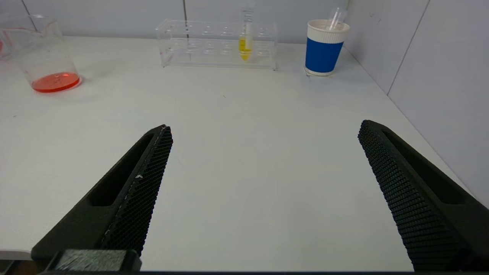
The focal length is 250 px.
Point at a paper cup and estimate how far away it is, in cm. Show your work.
Pixel: (325, 39)
Edges: (325, 75), (328, 29)
Apparent span = √((328 − 325)² + (75 − 29)²) = 46 px
Real span ≈ 8.9 cm
Depth = focal length × real span / apparent span = 250 × 8.9 / 46 = 48.4 cm
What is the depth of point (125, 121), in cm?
36.1
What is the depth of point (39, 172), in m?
0.28
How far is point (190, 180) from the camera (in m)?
0.28
